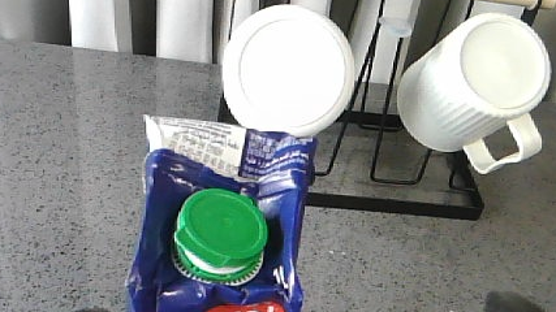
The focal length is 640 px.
Quick check: width of the cup at <478, 83> (cm)? Just the number. 11.2
Quick check: width of the round green cap (cm)? Just the number. 2.9
